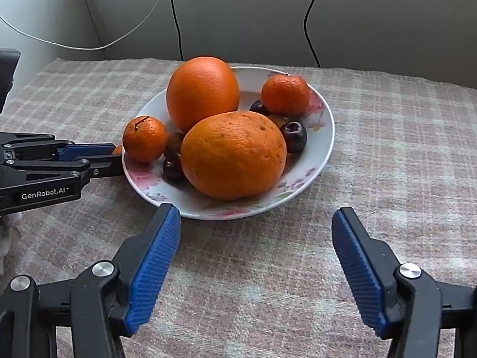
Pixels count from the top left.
The plate @ (303,166) is offset from the somewhat bigger tangerine @ (233,155), in the camera's directions, by 4.9 cm to the right, 1.1 cm down and 3.7 cm forward.
Relative to the dark fruit @ (295,133), the plate @ (303,166) is, in the camera's directions, 0.5 cm to the right, 2.4 cm down and 0.9 cm back.
